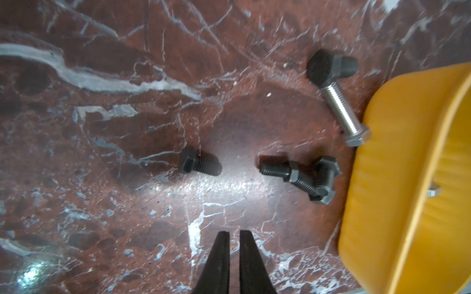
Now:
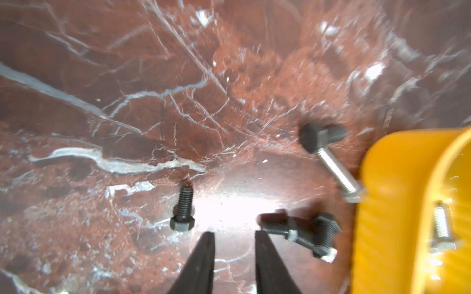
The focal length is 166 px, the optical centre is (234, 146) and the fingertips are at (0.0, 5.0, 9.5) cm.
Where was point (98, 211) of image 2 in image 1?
[64, 137]
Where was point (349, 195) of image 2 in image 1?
[352, 137]
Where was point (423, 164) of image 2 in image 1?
[439, 99]
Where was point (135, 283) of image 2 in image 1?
[118, 227]
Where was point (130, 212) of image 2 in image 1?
[108, 142]
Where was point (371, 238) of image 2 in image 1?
[368, 182]
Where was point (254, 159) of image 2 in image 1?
[257, 91]
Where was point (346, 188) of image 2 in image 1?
[350, 130]
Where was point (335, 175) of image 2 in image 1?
[339, 117]
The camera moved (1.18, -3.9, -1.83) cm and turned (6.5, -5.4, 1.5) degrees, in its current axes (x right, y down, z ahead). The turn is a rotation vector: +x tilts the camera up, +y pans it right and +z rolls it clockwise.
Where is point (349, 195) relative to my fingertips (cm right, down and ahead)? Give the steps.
Same point in image 1: (352, 137)
Lens distortion: small, but non-square pixels can throw off triangulation
Estimated depth: about 16.4 cm
Right of the camera: about 11.4 cm
Down from the camera: about 4.5 cm
Offset = (right, down, depth) - fingertips = (11.4, 4.5, 16.4) - (0.0, 5.0, 9.5) = (11.4, -0.5, 6.9) cm
Would the fingertips close on that exact spot? no
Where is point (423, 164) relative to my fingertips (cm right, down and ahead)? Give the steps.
Same point in image 1: (439, 99)
Lens distortion: small
With the camera's turn undone = (439, 99) rotated by (-6.5, 5.4, -1.5) degrees = (475, 108)
Parallax in y = 108 - 164 = -56 px
Pixels from centre = 108 - 146 = -38 px
Depth = (focal length * move down - pixels from centre * move ahead) / parallax = (166 * (-3.9) - (-38) * (-1.83)) / (-56) = (-647.4 - 69.54) / (-56) = -716.94 / (-56) = 12.8 cm
Right of the camera: about 14.7 cm
Down from the camera: about 1.3 cm
Offset = (right, down, depth) - fingertips = (14.7, 1.3, 12.8) - (0.0, 5.0, 9.5) = (14.7, -3.7, 3.3) cm
Would the fingertips close on that exact spot? no
